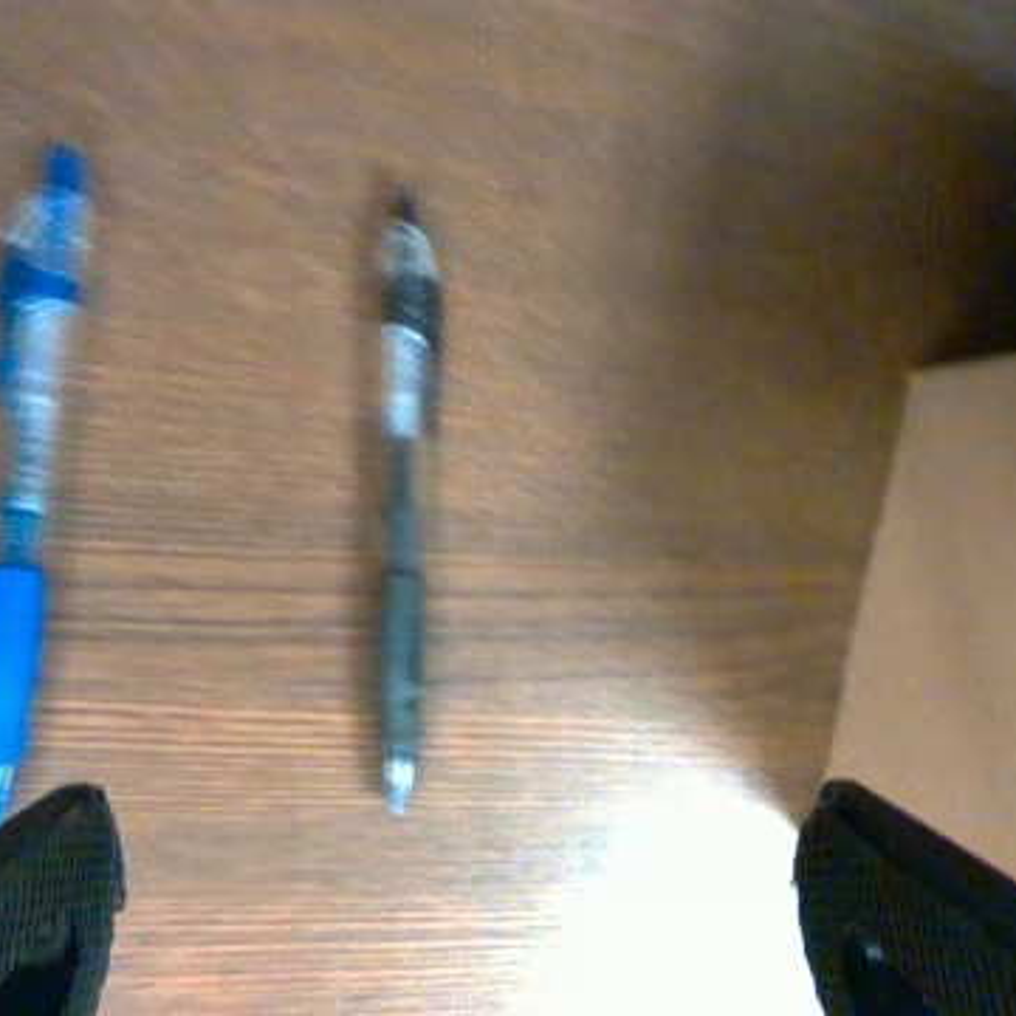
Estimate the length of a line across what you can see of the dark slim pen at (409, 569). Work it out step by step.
Physical span ≈ 14.2 cm
Edge pixels: (408, 805), (412, 199)
Apparent span = sqrt((412 - 408)^2 + (805 - 199)^2) = 606 px
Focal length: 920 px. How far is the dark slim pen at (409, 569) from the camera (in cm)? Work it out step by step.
Depth = focal length * physical span / apparent span = 920 * 14.2 / 606 = 21.6 cm
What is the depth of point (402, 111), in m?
0.217
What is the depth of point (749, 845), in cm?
24.3
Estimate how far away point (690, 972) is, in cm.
23.9
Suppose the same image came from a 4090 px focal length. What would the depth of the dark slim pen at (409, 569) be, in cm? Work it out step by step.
Depth = focal length * physical span / apparent span = 4090 * 14.2 / 606 = 95.8 cm
